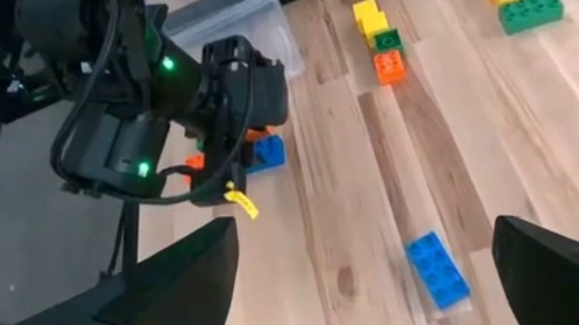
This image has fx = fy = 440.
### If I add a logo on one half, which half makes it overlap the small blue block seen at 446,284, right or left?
right

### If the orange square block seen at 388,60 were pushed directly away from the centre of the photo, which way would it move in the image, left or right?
right

